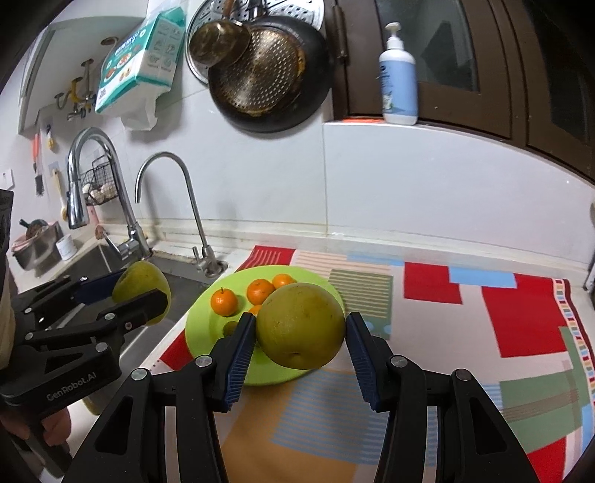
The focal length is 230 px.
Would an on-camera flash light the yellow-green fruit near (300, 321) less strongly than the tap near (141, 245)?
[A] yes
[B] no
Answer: B
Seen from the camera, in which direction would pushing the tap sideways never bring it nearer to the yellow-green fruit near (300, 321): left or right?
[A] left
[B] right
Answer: A
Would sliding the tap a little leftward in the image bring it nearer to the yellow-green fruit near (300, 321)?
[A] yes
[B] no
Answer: B
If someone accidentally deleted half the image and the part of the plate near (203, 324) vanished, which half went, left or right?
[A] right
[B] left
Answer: B
